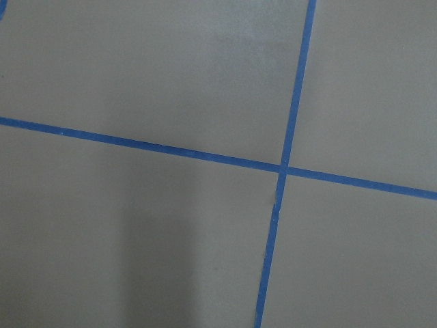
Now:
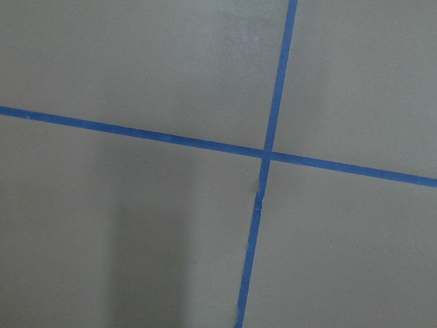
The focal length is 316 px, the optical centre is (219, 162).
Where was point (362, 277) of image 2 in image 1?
[372, 284]
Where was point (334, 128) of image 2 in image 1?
[346, 145]
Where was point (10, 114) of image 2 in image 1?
[46, 131]
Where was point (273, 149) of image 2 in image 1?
[289, 165]
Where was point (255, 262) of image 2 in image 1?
[272, 270]
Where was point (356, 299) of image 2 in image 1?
[366, 305]
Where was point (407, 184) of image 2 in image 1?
[414, 197]
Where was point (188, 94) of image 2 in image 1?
[210, 113]
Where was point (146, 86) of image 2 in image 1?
[171, 105]
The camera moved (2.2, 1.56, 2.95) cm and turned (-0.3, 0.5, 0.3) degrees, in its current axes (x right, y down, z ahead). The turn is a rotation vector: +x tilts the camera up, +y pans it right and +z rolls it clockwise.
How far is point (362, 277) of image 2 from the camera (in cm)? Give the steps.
Same point in image 1: (372, 284)
Lens distortion: small
With the camera's turn undone = (372, 284) rotated by (0.3, -0.5, -0.3) degrees = (369, 281)
Shift in x = 369 - 362 = 7 px, too small to triangulate
Depth by eye: about 37.3 cm
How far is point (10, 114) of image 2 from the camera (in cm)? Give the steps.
Same point in image 1: (46, 131)
Lens distortion: small
With the camera's turn undone = (46, 131) rotated by (0.3, -0.5, -0.3) degrees = (42, 130)
Shift in x = 42 - 10 = 32 px
Pixels from centre = 42 - 219 = -177 px
Depth = (focal length * move right - pixels from centre * move ahead) / shift = (316 * 2.2 - (-177) * 2.95) / 32 = (695.2 - (-522.15)) / 32 = 1217.35 / 32 = 38.0 cm
